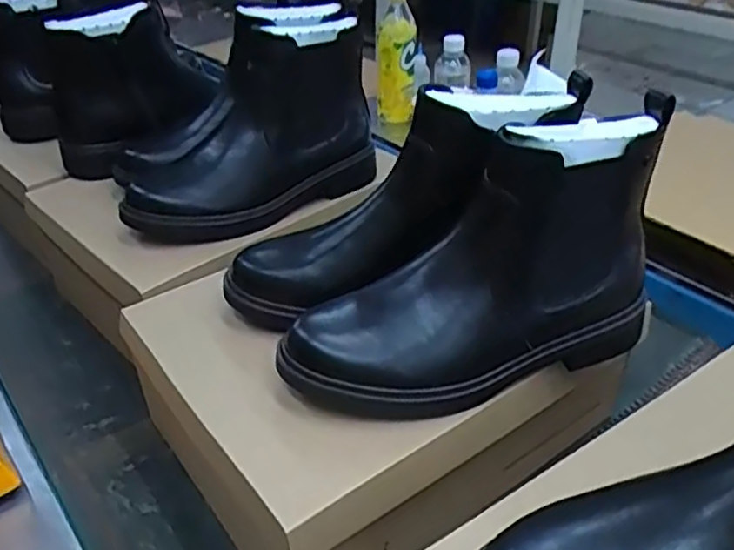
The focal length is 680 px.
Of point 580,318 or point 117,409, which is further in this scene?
point 117,409

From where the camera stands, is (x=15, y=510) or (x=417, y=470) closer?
(x=417, y=470)

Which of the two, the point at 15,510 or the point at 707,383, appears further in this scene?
the point at 15,510

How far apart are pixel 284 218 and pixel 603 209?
1.088ft

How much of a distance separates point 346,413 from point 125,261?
32.2 cm

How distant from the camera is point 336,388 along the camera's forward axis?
17.48 inches

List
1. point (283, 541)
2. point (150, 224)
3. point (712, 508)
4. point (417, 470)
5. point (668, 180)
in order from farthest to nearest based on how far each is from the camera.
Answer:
1. point (668, 180)
2. point (150, 224)
3. point (417, 470)
4. point (283, 541)
5. point (712, 508)

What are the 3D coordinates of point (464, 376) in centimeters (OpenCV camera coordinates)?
(6.4, 6.6, 44.6)

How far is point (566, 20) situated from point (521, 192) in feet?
2.579

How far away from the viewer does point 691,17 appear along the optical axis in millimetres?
2009

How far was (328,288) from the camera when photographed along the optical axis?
0.502 metres

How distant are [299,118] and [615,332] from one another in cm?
35.0

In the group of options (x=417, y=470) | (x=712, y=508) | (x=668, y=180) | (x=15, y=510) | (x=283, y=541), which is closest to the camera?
(x=712, y=508)

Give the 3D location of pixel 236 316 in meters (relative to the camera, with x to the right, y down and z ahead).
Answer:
(-0.101, 0.032, 0.528)

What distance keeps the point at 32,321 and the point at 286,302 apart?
416mm

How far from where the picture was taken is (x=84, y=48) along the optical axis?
740 mm

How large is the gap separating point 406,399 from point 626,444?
0.143 metres

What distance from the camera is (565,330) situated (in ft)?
1.501

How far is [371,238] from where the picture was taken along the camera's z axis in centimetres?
49.8

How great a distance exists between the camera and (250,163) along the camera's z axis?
647 mm

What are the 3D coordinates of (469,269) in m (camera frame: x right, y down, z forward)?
(0.068, -0.004, 0.451)

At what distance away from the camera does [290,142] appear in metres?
0.655

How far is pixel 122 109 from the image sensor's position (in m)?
0.753
